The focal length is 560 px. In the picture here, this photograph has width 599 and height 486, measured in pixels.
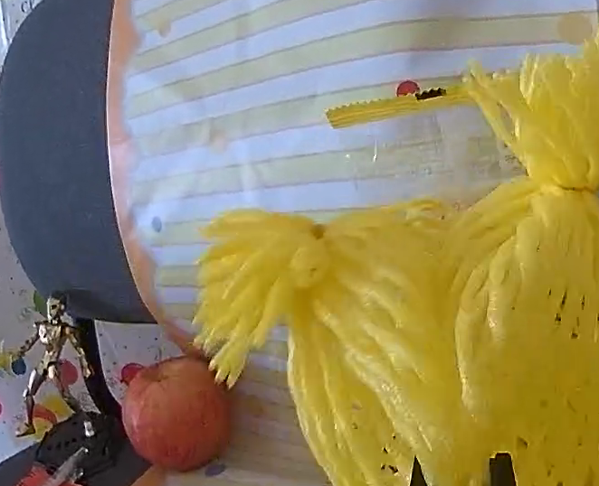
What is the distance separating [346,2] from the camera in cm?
24.2

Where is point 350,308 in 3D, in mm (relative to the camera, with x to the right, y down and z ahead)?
(12, 16, 134)

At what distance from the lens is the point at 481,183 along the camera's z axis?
225 millimetres

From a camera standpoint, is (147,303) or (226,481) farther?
(147,303)

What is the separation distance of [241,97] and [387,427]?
205 millimetres

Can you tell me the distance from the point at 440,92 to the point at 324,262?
119 mm

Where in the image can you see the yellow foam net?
(499, 354)

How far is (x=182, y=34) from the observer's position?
30.8cm

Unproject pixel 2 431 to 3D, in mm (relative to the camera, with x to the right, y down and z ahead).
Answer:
(-468, 249, 724)

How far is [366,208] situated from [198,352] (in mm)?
186

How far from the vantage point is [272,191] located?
0.28 meters

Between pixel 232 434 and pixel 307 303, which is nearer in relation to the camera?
pixel 307 303

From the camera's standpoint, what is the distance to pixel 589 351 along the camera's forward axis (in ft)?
0.39

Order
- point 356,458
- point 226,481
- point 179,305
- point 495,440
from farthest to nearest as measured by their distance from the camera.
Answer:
1. point 179,305
2. point 226,481
3. point 356,458
4. point 495,440

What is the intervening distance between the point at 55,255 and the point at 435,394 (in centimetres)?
36.5

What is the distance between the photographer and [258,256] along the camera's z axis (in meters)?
0.15

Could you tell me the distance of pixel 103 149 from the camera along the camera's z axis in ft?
1.16

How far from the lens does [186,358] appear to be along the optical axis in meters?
0.38
